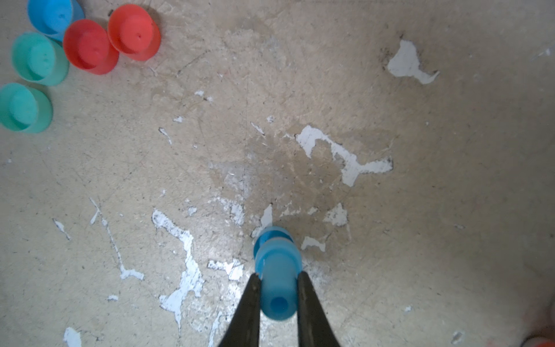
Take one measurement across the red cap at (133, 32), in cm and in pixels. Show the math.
Actual span ≈ 2.7 cm
Endpoints: (114, 47), (152, 20)
Span in pixels = √((152 − 114)² + (47 − 20)²) = 47 px
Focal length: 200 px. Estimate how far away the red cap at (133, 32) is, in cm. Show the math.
Distance from the camera = focal length × actual span / span in pixels = 200 × 2.7 / 47 = 11.5 cm
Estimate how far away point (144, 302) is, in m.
0.13
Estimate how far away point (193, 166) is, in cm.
12.3
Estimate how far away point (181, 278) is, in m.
0.13
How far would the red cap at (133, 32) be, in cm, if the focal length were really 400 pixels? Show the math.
Distance from the camera = focal length × actual span / span in pixels = 400 × 2.7 / 47 = 23.0 cm
